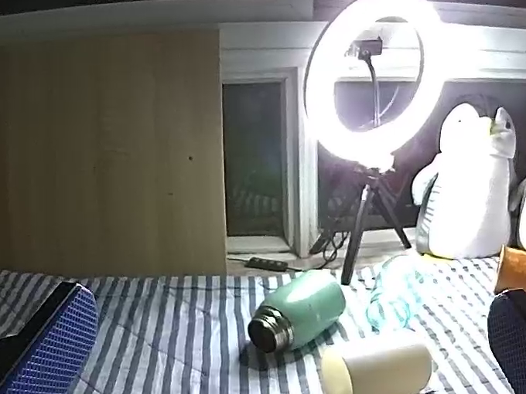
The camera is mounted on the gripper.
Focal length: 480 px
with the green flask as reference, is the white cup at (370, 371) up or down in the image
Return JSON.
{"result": "down"}
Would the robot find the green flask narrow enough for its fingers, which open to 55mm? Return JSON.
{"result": false}
